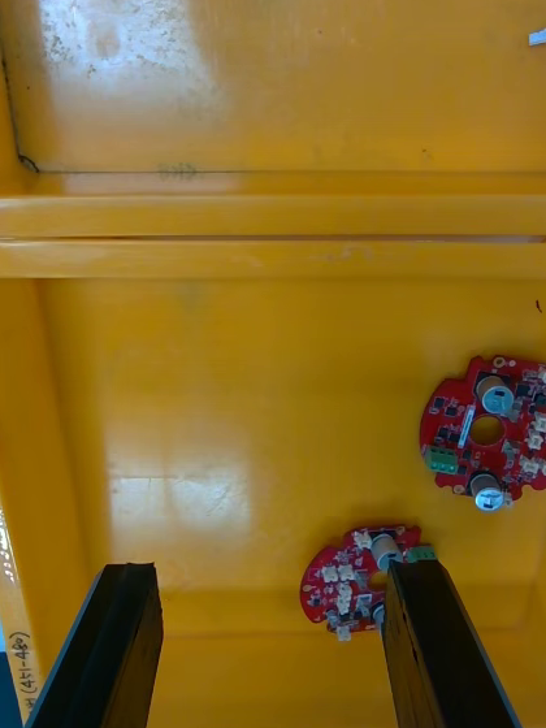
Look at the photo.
nearer to lens (pixel (427,369) / pixel (176,131)) = pixel (176,131)
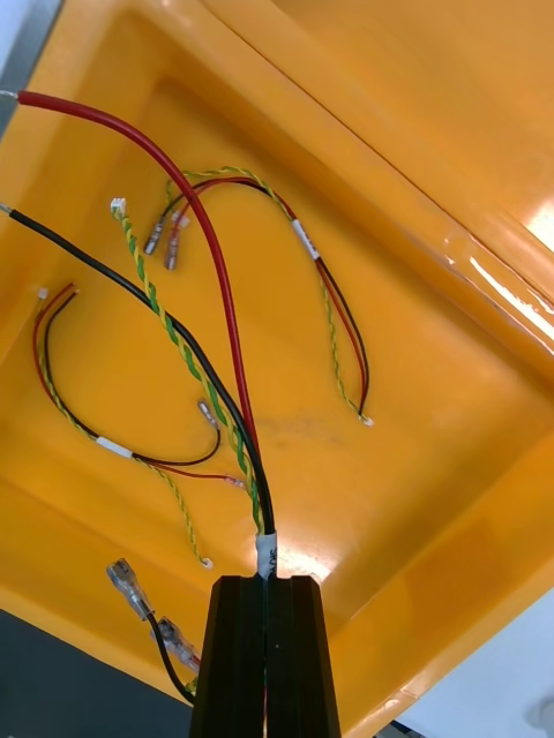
nearer to lens (pixel (237,162) / pixel (266,89)) = pixel (266,89)
